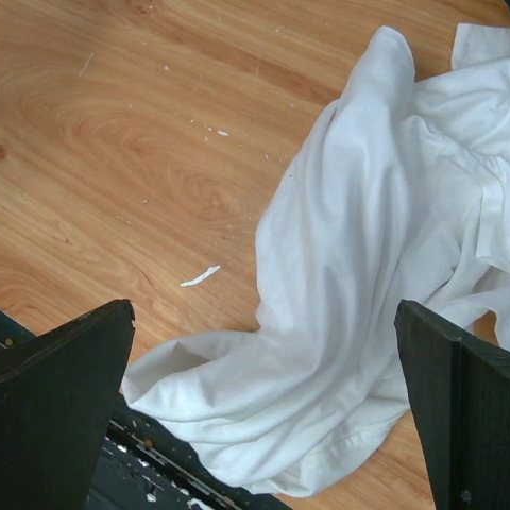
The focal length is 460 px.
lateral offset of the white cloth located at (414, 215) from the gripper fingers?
Right 81 millimeters
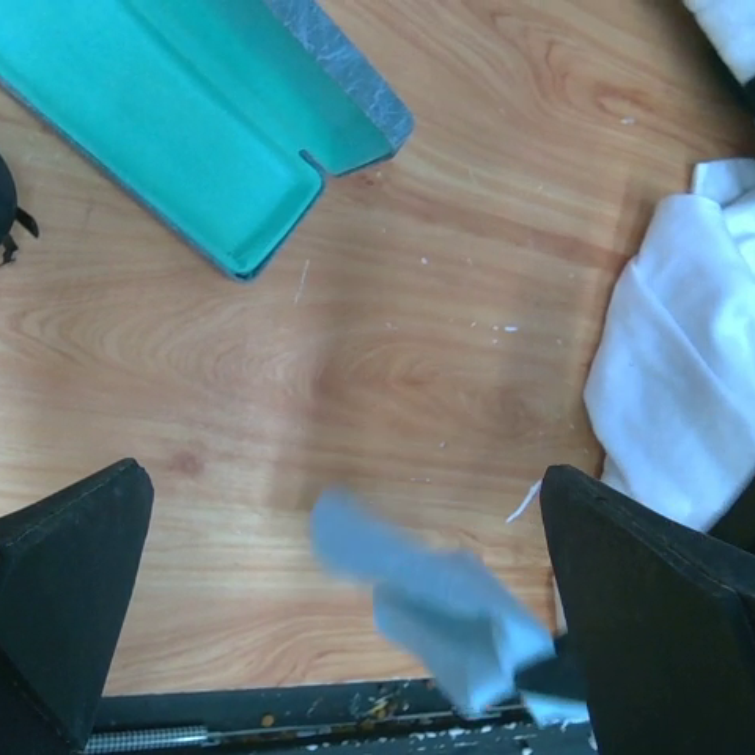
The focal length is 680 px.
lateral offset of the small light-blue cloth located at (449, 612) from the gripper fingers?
Right 41 millimeters
